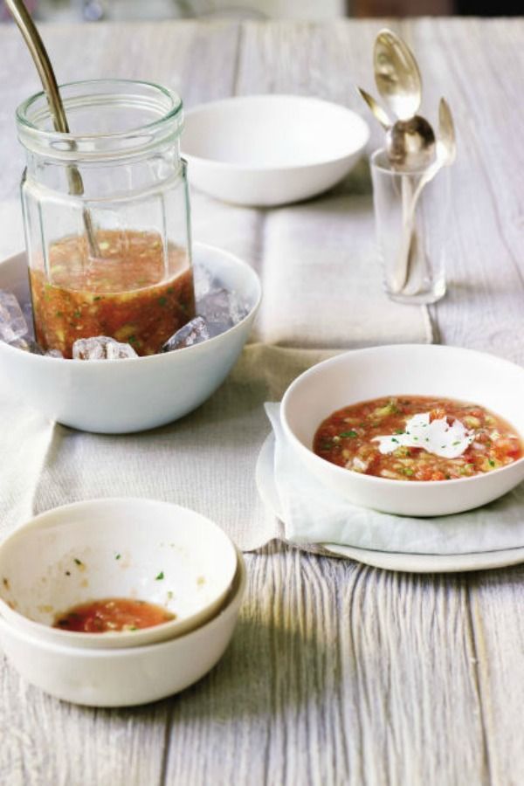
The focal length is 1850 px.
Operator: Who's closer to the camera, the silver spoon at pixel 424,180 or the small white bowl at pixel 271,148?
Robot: The silver spoon.
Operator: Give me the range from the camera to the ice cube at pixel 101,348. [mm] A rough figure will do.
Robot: 1090 millimetres.
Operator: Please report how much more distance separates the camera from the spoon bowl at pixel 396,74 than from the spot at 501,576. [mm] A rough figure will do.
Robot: 316 millimetres.
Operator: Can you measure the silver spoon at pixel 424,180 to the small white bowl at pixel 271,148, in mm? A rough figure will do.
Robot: 257 millimetres.
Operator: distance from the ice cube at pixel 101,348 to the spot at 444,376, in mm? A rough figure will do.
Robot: 207 millimetres.
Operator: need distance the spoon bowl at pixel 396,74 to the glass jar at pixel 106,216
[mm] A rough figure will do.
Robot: 304 millimetres.
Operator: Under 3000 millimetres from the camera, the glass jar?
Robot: Yes.
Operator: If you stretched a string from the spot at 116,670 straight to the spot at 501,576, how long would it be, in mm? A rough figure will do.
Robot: 228 millimetres.
